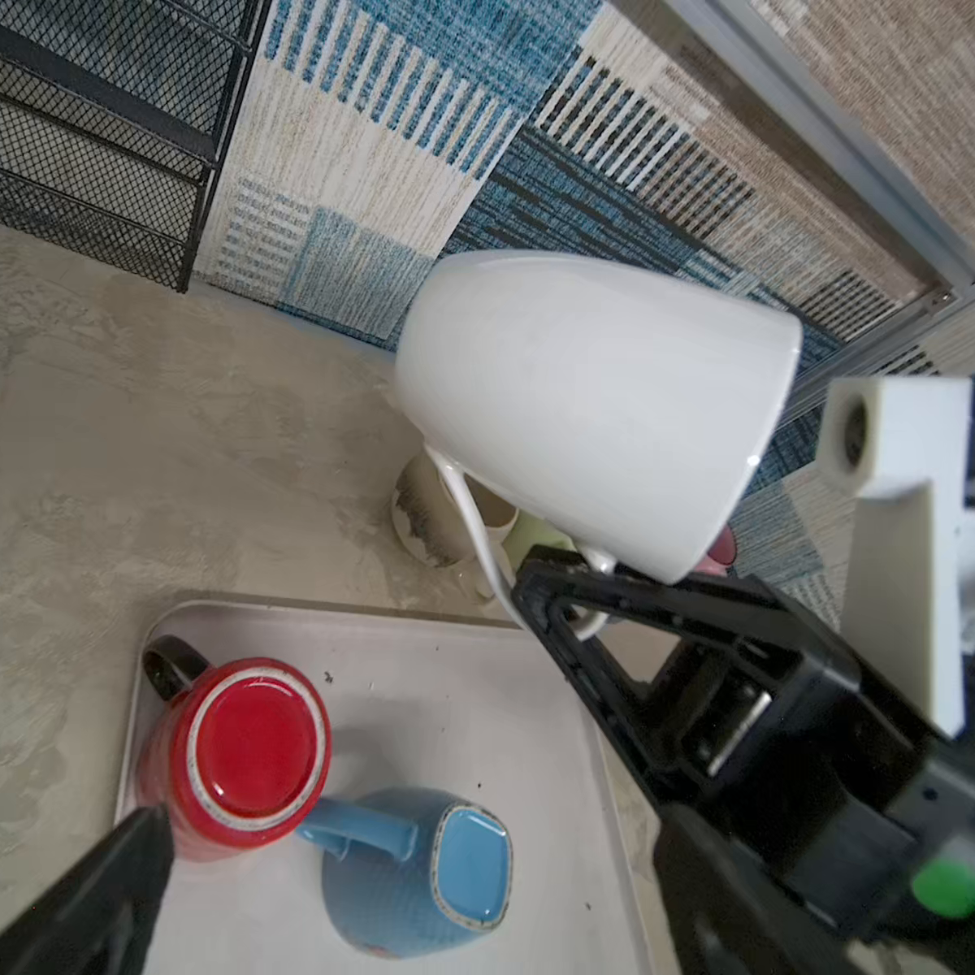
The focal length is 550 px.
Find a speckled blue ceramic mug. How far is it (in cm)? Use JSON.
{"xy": [415, 871], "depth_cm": 27.6}
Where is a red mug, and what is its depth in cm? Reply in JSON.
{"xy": [236, 753], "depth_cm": 25.9}
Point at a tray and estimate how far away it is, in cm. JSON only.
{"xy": [453, 708], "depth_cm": 41.9}
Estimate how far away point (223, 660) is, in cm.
35.3
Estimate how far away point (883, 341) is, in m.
0.697
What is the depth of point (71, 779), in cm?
29.2
